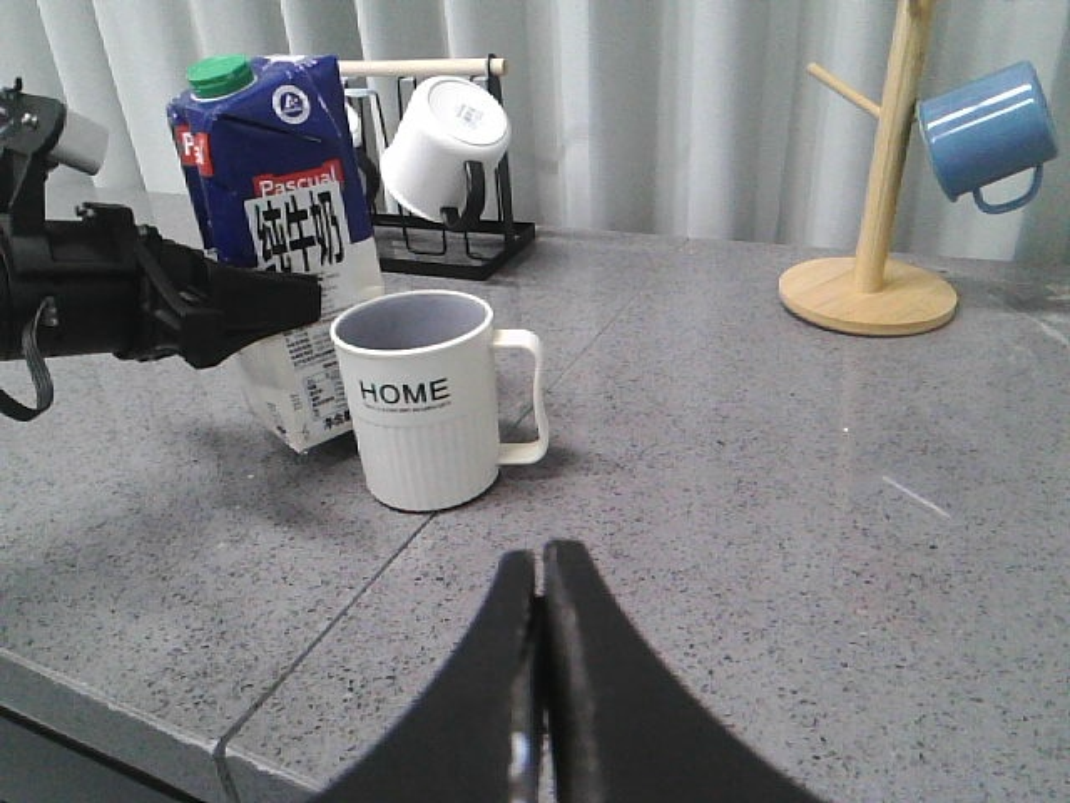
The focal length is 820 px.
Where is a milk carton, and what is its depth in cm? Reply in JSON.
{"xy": [258, 124], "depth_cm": 39.0}
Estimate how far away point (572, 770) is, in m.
0.08
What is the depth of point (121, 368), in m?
0.61
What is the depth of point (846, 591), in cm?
37.0
